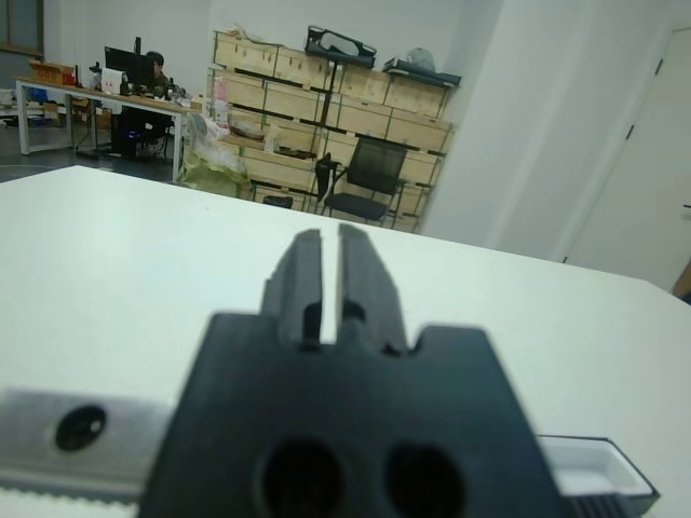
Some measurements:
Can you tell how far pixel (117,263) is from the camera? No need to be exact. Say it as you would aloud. thirty-seven centimetres
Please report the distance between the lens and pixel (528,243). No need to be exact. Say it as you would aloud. two hundred fifty-four centimetres
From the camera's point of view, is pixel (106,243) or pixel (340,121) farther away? pixel (340,121)
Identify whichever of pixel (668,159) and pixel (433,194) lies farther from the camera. pixel (433,194)
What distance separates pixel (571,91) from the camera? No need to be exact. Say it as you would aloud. two hundred fifteen centimetres
